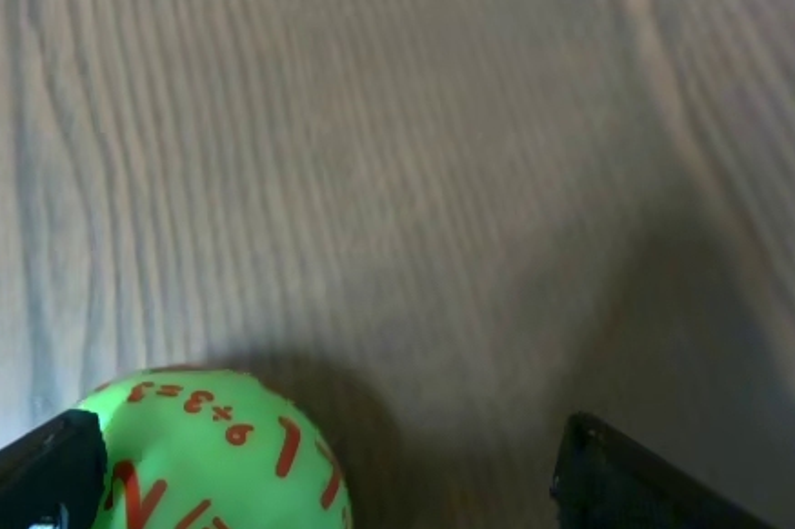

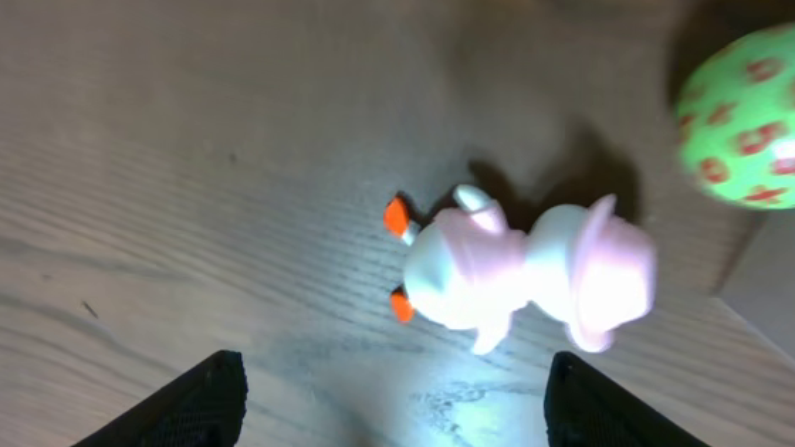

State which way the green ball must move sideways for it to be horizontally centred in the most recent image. Left
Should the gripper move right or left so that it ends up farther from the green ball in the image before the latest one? Right
